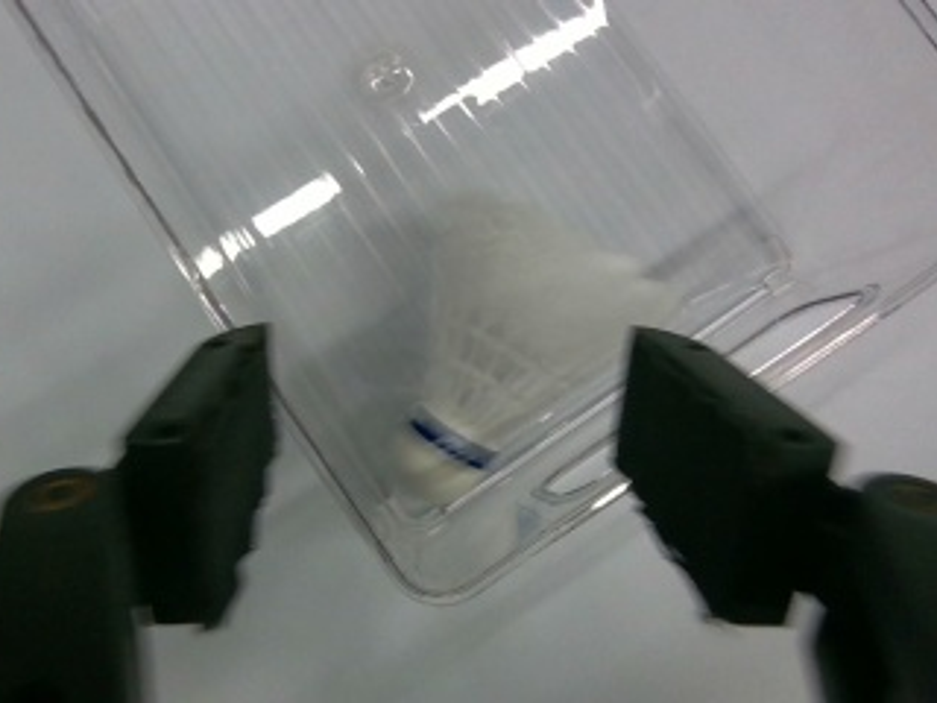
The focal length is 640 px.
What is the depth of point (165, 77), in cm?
20.3
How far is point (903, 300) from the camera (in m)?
0.202
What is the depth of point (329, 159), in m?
0.202
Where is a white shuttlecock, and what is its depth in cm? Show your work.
Pixel: (537, 297)
Edge pixels: (433, 269), (554, 404)
Apparent span = √((554 - 433)² + (404 - 269)²) = 181 px
Physical span ≈ 5.6 cm
Distance from the camera = focal length × physical span / apparent span = 640 × 5.6 / 181 = 19.8 cm
